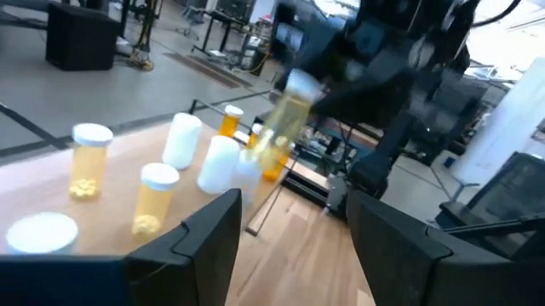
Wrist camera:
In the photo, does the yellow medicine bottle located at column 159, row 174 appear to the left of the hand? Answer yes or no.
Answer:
Yes
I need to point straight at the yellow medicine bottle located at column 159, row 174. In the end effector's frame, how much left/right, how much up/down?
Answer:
3.8 inches left, 1.2 inches down
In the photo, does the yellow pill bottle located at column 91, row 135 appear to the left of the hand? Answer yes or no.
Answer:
Yes
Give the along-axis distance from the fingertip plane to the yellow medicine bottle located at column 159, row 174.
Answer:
3.7 inches
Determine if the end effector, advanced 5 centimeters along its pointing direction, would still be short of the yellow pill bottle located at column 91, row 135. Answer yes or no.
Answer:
Yes
